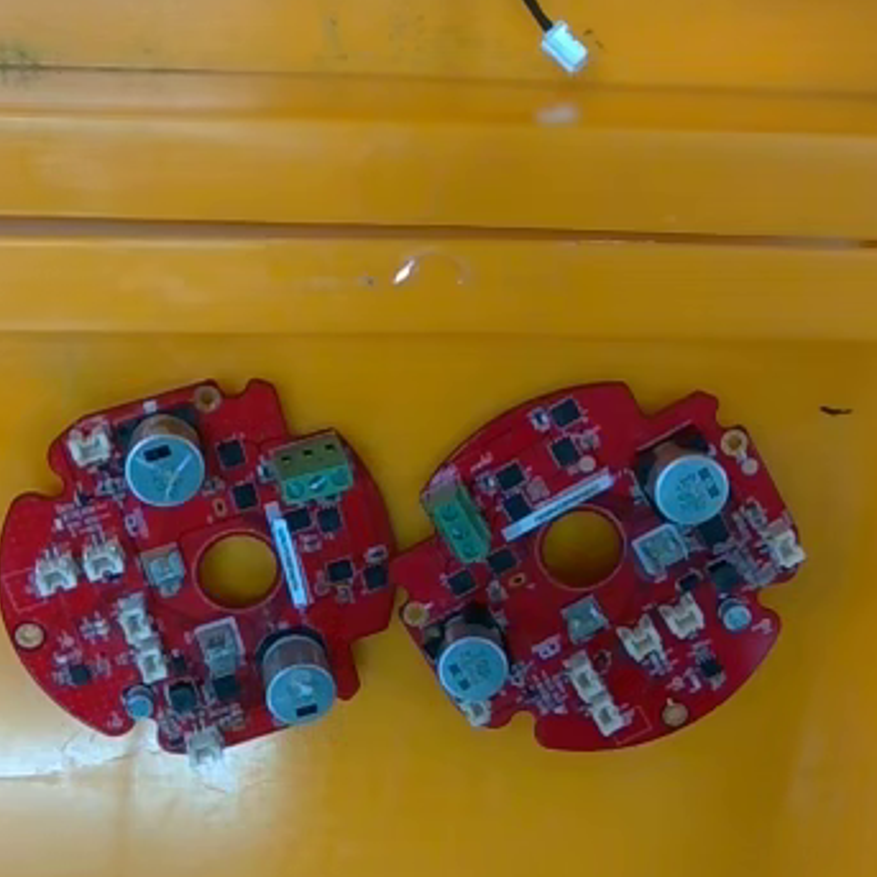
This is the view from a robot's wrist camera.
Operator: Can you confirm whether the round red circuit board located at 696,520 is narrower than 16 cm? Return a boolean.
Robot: true
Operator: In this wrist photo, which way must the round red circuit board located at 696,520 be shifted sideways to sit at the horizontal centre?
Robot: left
